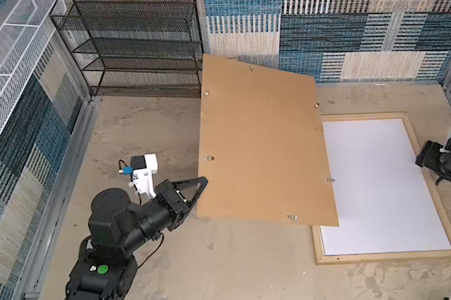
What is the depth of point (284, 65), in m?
1.224
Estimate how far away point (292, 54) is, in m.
1.191
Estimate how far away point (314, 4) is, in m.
1.056
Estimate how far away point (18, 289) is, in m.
0.887
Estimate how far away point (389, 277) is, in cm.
85.7
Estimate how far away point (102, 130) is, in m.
1.135
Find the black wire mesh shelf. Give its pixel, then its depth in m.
(110, 27), 1.083 m
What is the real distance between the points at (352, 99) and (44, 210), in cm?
95.1
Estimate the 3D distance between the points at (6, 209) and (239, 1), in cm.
77.3
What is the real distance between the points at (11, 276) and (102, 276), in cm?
48.3
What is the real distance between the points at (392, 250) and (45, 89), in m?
0.989
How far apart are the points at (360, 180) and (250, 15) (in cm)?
55.1
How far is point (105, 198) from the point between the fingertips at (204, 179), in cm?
20.5
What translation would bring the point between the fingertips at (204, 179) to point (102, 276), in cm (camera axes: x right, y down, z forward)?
-12.8, 11.7, -18.0
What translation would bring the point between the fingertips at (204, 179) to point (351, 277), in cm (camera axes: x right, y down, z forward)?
31.9, 24.0, 11.5
